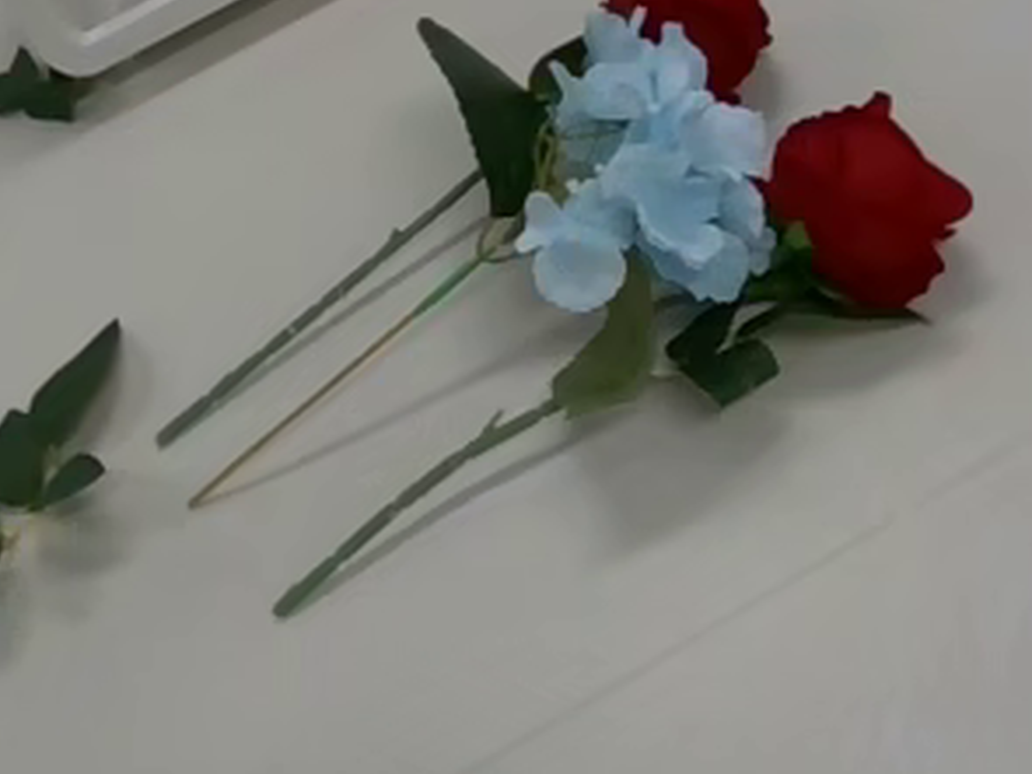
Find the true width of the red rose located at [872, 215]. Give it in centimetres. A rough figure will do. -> 5 cm
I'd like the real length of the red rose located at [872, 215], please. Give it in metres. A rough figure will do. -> 0.08 m
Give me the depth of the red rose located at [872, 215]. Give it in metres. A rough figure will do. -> 0.51 m
